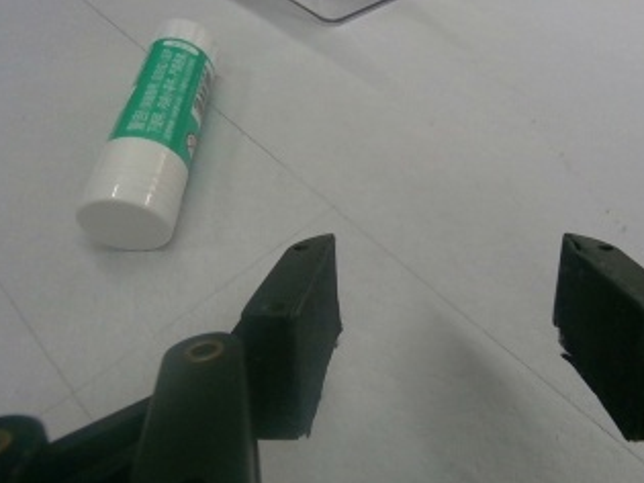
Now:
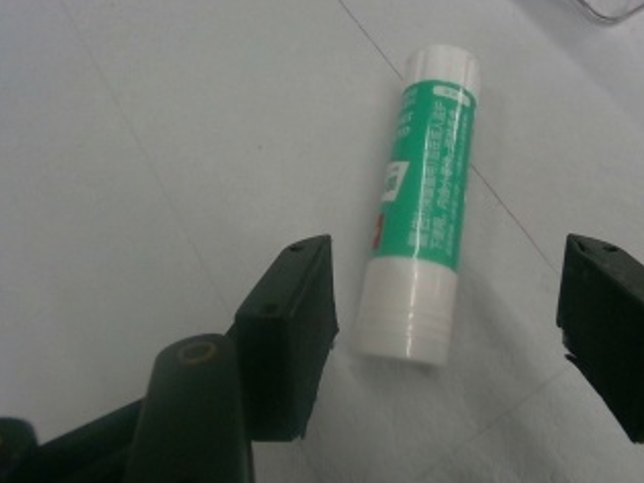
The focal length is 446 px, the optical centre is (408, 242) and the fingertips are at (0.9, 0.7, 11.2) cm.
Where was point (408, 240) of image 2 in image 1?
[127, 127]
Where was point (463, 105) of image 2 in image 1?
[190, 53]
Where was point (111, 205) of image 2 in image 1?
out of view
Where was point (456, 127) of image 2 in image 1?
[183, 64]
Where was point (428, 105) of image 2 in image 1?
[158, 51]
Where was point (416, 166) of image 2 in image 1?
[143, 85]
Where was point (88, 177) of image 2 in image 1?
out of view
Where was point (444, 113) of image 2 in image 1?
[171, 55]
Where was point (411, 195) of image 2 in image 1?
[135, 102]
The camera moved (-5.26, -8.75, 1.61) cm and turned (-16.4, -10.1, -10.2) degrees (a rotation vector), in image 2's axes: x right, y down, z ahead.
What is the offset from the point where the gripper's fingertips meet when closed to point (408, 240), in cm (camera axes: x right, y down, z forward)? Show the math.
Same point in image 1: (127, 127)
Lens distortion: small
With the camera's turn undone = (127, 127) rotated by (16.4, 10.1, 10.2) degrees = (234, -52)
Disparity in y = -52 - 240 = -292 px
Pixels from centre = -52 - 242 = -294 px
Depth = (focal length * move down - pixels from centre * move ahead) / disparity = (446 * (-8.75) - (-294) * 1.61) / (-292) = (-3902.5 - (-473.34)) / (-292) = -3429.16 / (-292) = 11.7 cm
Right of the camera = (x - centre x) * depth / focal length = (408 - 408) * 11.7 / 446 = 0.0 cm
Down from the camera = (y - centre y) * depth / focal length = (240 - 242) * 11.7 / 446 = -0.1 cm
Offset = (right, down, depth) - fingertips = (0.0, -0.1, 11.7) - (0.9, 0.7, 11.2) = (-0.9, -0.8, 0.5) cm
If I closed now, would that point be between the fingertips? maybe
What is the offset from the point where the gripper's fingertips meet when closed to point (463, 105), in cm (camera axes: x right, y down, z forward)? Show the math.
Same point in image 1: (190, 53)
Lens distortion: small
With the camera's turn undone = (190, 53) rotated by (16.4, 10.1, 10.2) degrees = (301, -139)
Disparity in y = -139 - 105 = -244 px
Pixels from centre = -139 - 242 = -381 px
Depth = (focal length * move down - pixels from centre * move ahead) / disparity = (446 * (-8.75) - (-381) * 1.61) / (-244) = (-3902.5 - (-613.41)) / (-244) = -3289.09 / (-244) = 13.5 cm
Right of the camera = (x - centre x) * depth / focal length = (463 - 408) * 13.5 / 446 = 1.7 cm
Down from the camera = (y - centre y) * depth / focal length = (105 - 242) * 13.5 / 446 = -4.1 cm
Offset = (right, down, depth) - fingertips = (1.7, -4.1, 13.5) - (0.9, 0.7, 11.2) = (0.8, -4.8, 2.3) cm
If I closed now, would that point be between the fingertips? no
